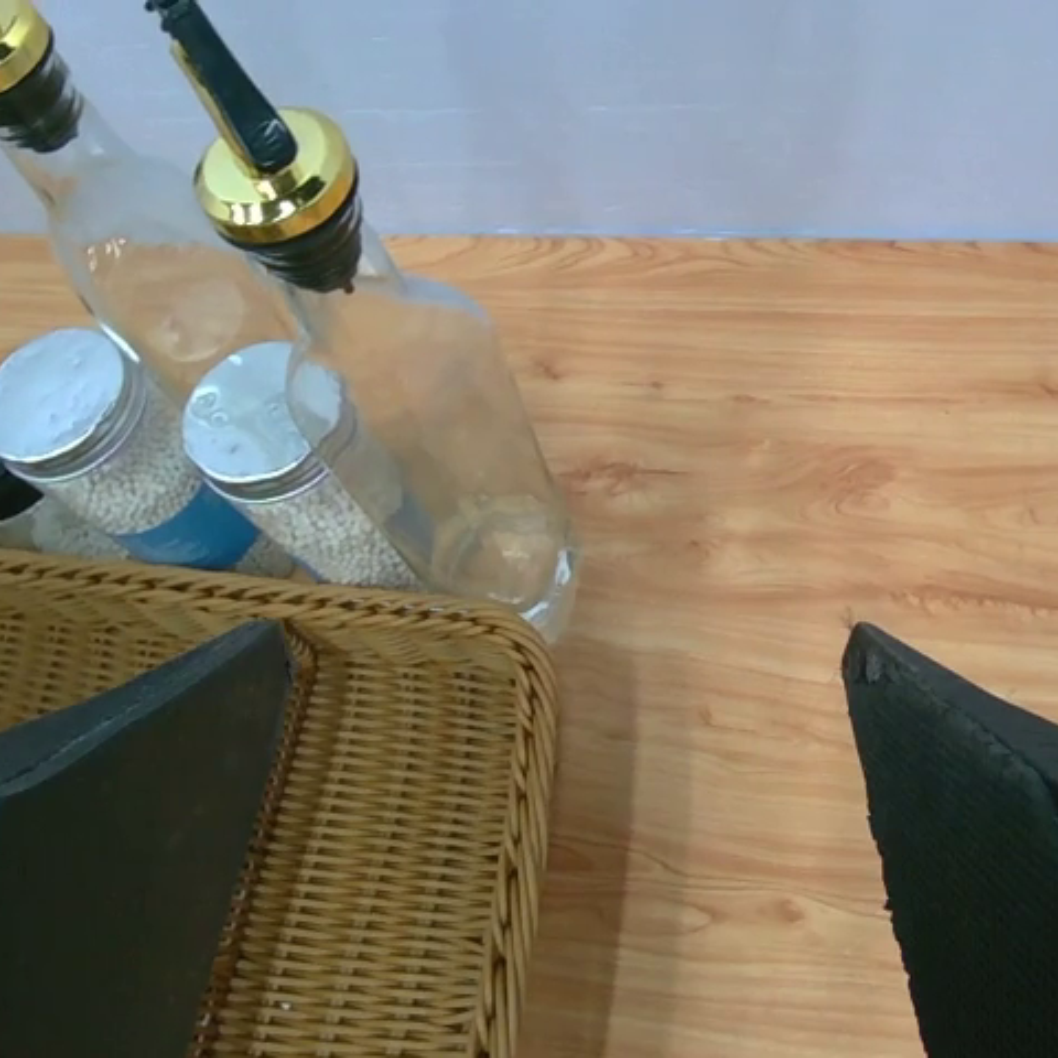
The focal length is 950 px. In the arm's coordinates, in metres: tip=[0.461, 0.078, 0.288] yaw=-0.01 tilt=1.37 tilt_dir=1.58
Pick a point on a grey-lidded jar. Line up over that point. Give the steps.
Grey-lidded jar: at (254, 452)
Spot straight below the gripper: (667, 884)
Offset right in the picture ≈ -0.121 m
Offset up in the picture ≈ 0.117 m
Picture right, in the arm's axes = (cos(yaw), sin(yaw)) = (cos(-0.01), sin(-0.01)) = (1.000, -0.010)
Picture up, in the arm's axes = (-sin(yaw), cos(yaw)) = (0.010, 1.000)
Move = offset right × picture right + offset up × picture up = -0.121 × (1.000, -0.010) + 0.117 × (0.010, 1.000) = (-0.120, 0.118) m
New position = tip + move = (0.461, 0.078) + (-0.120, 0.118) = (0.341, 0.196) m
Length of the move = √((-0.120)² + 0.118²) = 0.168 m
Lined up before the move (within 0.02 m)? 0.168 ≥ 0.02, so no
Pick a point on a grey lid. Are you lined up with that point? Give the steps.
Grey lid: at (60, 380)
Spot straight below the gripper: (667, 884)
Offset right in the picture ≈ -0.202 m
Offset up in the picture ≈ 0.154 m
Picture right, in the arm's axes = (cos(yaw), sin(yaw)) = (cos(-0.01), sin(-0.01)) = (1.000, -0.010)
Picture up, in the arm's axes = (-sin(yaw), cos(yaw)) = (0.010, 1.000)
Move = offset right × picture right + offset up × picture up = -0.202 × (1.000, -0.010) + 0.154 × (0.010, 1.000) = (-0.200, 0.156) m
New position = tip + move = (0.461, 0.078) + (-0.200, 0.156) = (0.261, 0.234) m
Length of the move = √((-0.200)² + 0.156²) = 0.254 m
Lined up (within 0.02 m)? 0.254 ≥ 0.02, so no
